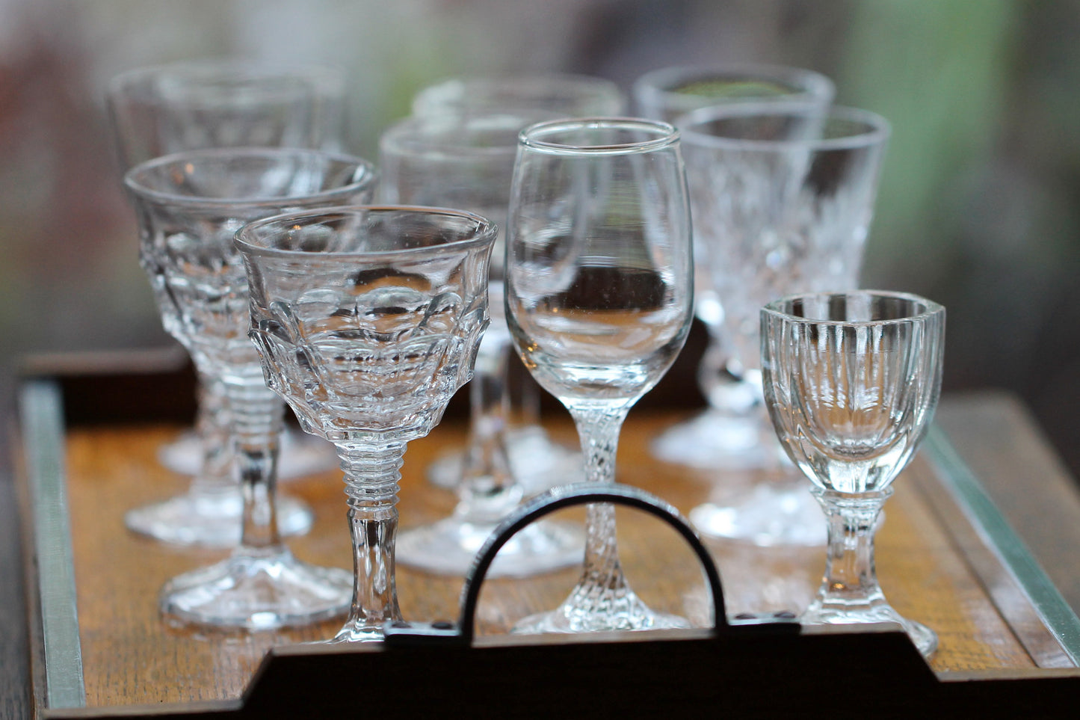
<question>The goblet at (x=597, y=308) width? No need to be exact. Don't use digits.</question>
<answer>two inches</answer>
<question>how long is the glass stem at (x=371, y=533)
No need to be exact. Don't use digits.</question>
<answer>two inches</answer>
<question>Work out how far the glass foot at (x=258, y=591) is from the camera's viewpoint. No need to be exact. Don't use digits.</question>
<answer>twenty-six inches</answer>
